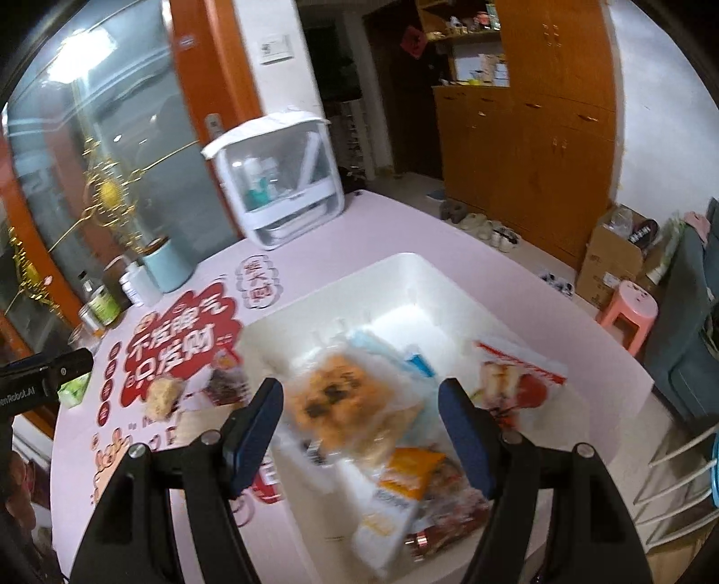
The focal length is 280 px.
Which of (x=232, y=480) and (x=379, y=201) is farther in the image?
(x=379, y=201)

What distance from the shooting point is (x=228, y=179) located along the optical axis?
0.48 meters

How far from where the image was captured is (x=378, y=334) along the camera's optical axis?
0.37 m

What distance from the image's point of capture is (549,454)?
0.07 m

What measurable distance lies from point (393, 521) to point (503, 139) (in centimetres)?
191.8

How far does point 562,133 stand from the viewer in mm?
944

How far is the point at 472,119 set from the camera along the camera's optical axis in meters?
1.42

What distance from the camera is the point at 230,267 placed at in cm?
60.9

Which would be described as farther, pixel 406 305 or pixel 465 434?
pixel 406 305

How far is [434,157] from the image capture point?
2519 millimetres

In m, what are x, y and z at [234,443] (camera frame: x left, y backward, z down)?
(0.038, -0.070, 0.041)

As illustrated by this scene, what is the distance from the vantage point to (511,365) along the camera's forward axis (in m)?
0.20

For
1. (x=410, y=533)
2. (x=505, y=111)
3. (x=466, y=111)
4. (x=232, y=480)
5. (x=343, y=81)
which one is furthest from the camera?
(x=343, y=81)

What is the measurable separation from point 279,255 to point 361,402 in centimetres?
46.7

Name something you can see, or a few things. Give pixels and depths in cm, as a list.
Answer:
- white bin [418,279]: 35.7 cm

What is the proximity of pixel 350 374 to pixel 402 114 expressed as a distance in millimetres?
3192

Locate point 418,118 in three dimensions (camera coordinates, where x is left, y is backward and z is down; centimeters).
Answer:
(-61.3, -234.4, -201.0)

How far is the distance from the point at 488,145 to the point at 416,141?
138.0 cm
